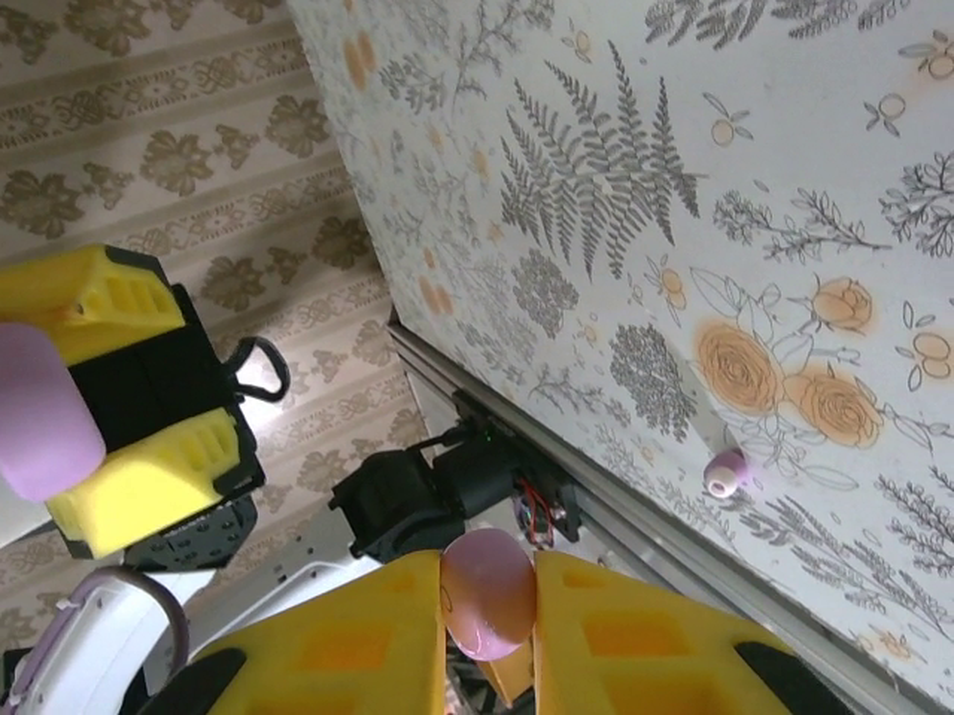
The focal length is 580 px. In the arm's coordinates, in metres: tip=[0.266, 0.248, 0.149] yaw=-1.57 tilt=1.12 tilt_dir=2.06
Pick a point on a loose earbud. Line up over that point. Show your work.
Loose earbud: pixel (726, 474)
Where the gripper would land: right of the image
Gap right in the image ~ -0.025 m
Gap up in the image ~ -0.120 m
Image right, in the arm's axes = (cos(yaw), sin(yaw)) = (cos(-1.57), sin(-1.57)) = (0.001, -1.000)
Image up, in the arm's axes = (-sin(yaw), cos(yaw)) = (1.000, 0.001)
Move = gap right * image right + gap up * image up = -0.025 * (0.001, -1.000) + (-0.120) * (1.000, 0.001) = (-0.120, 0.025) m
New position = tip + move = (0.266, 0.248) + (-0.120, 0.025) = (0.146, 0.273) m
Length of the move = sqrt((-0.120)**2 + 0.025**2) = 0.123 m
Lined up before the move (within 0.02 m)? 0.123 >= 0.02, so no
